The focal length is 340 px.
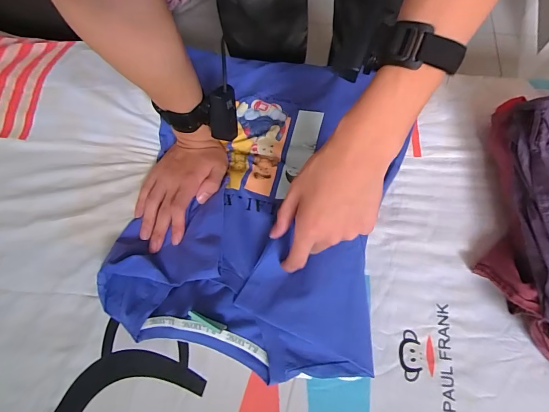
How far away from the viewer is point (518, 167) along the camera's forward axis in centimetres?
40.0

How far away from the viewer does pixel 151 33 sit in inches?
12.21

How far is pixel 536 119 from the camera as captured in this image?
38.3 centimetres

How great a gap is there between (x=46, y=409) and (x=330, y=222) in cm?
37.3

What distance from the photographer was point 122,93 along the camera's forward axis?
53.6 cm

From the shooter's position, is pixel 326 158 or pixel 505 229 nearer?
pixel 326 158

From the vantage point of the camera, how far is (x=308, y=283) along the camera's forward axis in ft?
1.288

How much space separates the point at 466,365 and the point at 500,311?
3.09 inches

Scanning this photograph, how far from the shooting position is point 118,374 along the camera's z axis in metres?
0.388

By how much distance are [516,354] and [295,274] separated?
0.902 feet

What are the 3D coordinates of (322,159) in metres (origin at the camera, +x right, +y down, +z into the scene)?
(0.047, -0.046, 0.333)

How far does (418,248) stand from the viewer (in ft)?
1.446

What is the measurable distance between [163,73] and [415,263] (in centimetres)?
37.4

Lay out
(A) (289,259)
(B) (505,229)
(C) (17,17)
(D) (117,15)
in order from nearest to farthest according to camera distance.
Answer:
(D) (117,15), (A) (289,259), (B) (505,229), (C) (17,17)

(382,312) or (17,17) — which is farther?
(17,17)

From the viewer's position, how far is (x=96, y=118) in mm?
519

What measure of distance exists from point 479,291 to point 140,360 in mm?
416

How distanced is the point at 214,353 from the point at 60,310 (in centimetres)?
19.8

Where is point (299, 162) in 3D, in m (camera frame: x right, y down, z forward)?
(0.036, -0.063, 0.489)

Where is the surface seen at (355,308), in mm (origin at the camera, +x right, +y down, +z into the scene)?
(92, 116, 383)

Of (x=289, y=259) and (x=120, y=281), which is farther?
(x=120, y=281)

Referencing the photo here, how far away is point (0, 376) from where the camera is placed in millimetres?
383

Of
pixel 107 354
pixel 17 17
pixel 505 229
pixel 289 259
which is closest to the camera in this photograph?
pixel 289 259
